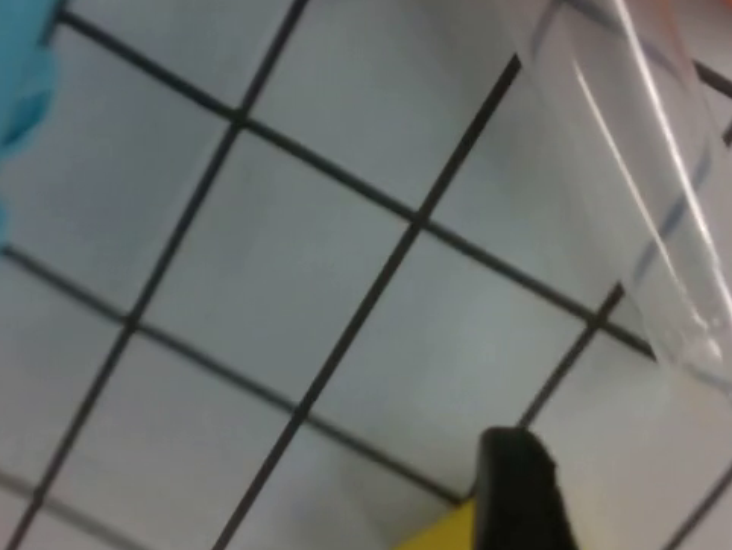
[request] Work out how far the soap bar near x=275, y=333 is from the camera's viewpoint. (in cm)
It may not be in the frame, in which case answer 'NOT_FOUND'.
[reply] NOT_FOUND
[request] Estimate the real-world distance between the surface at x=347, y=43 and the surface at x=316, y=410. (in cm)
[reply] 7.8 cm
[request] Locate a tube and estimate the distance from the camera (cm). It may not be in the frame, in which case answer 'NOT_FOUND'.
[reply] x=632, y=149, 17.9 cm
